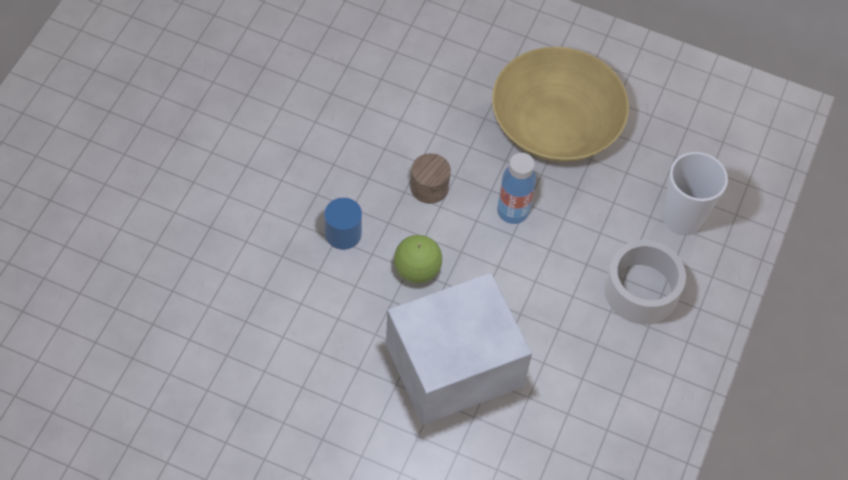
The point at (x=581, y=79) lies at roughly 6.6 ft from the camera.
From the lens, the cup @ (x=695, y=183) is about 6.3 ft away.
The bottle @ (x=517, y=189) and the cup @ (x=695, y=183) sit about 0.8 ft from each other.
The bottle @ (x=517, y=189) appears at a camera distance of 6.1 ft.
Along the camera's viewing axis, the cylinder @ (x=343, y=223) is 6.1 ft out.
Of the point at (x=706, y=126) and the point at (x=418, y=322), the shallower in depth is the point at (x=418, y=322).
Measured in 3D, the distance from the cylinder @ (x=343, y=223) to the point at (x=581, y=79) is 1.3 ft.
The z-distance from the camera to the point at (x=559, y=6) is 6.9 ft.
